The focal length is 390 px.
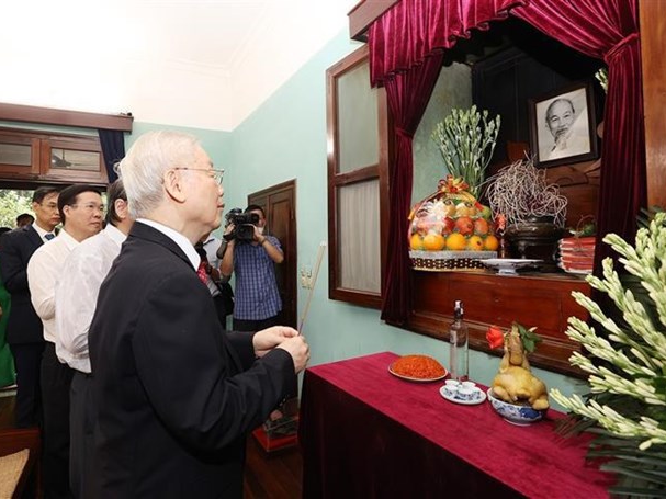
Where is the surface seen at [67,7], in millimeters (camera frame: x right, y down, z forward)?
(-2438, -2227, 3605)

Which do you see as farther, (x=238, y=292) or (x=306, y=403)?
(x=238, y=292)

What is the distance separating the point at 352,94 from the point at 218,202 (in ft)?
4.93

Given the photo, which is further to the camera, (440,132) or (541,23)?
(440,132)

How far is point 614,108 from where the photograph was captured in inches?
41.5

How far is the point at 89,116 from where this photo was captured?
4.22 m

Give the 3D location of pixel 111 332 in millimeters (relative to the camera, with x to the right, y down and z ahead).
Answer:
(-484, 182, 856)

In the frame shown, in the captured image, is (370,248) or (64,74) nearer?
(370,248)

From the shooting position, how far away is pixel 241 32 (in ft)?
13.1

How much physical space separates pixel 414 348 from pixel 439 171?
96cm

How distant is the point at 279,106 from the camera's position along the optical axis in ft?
11.6

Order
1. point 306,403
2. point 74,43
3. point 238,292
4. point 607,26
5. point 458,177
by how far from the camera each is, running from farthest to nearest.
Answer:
point 74,43 → point 238,292 → point 458,177 → point 306,403 → point 607,26

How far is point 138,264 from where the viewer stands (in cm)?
87

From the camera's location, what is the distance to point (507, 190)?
181cm

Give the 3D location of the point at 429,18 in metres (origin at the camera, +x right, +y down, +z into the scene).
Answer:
(0.40, -0.95, 1.61)

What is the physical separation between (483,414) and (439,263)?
695 millimetres

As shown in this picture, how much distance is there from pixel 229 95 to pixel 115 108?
131cm

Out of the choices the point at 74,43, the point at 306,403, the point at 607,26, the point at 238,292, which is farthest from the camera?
the point at 74,43

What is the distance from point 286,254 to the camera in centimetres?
342

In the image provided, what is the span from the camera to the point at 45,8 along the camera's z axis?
3.63m

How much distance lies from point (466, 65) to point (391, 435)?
2.01m

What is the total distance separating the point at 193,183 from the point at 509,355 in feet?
3.48

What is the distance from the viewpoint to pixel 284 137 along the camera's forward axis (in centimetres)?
342
